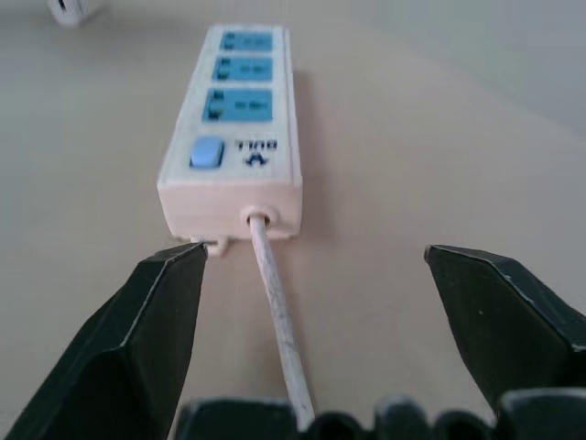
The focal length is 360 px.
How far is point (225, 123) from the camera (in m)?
0.171
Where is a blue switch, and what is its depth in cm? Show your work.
Position in the image: (206, 150)
Endpoints: (190, 152), (222, 152)
Span in pixels = 222 - 190 = 32 px
True span ≈ 1.3 cm
Distance from the camera = focal length × true span / span in pixels = 360 × 1.3 / 32 = 14.6 cm
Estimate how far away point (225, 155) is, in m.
0.154
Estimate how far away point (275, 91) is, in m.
0.194
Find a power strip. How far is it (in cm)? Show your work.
Position in the image: (231, 169)
Endpoints: (170, 144), (297, 133)
Span in pixels = √((297 - 170)² + (144 - 133)²) = 127 px
True span ≈ 5.7 cm
Distance from the camera = focal length × true span / span in pixels = 360 × 5.7 / 127 = 16.2 cm
